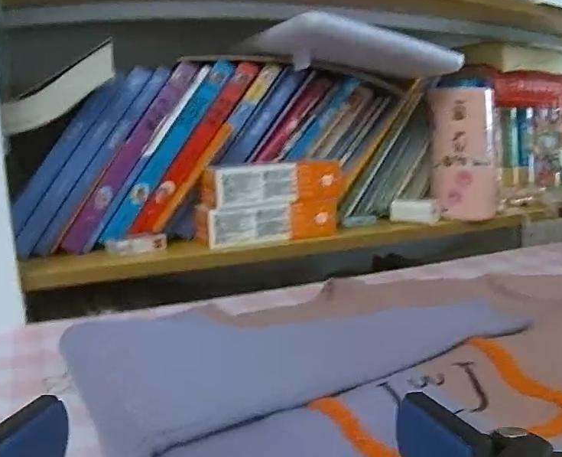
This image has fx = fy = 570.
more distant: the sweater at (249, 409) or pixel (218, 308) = Pixel (218, 308)
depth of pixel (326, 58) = 631 millimetres
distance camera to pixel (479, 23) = 788 millimetres
